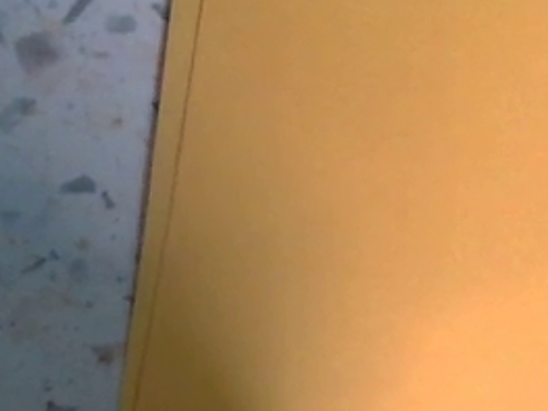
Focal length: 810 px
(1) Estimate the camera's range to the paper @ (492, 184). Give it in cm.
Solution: 9.5
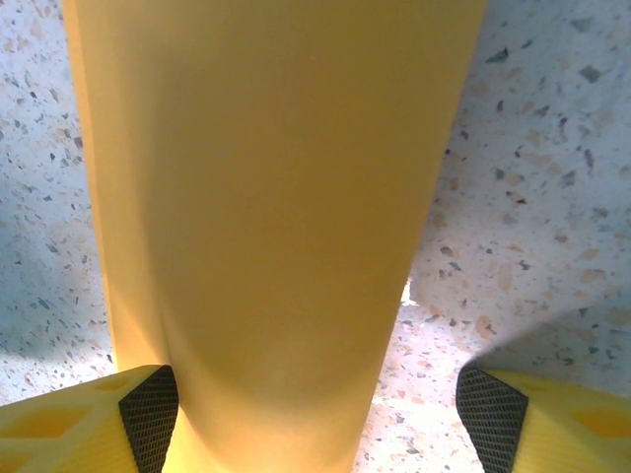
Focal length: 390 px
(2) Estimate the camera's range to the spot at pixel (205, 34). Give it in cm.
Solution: 7.2
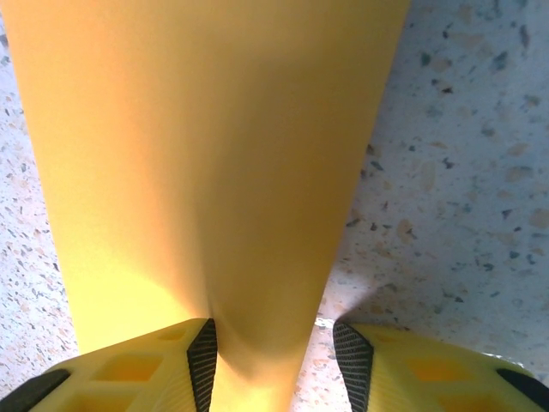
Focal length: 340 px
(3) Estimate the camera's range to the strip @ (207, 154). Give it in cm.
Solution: 7.6
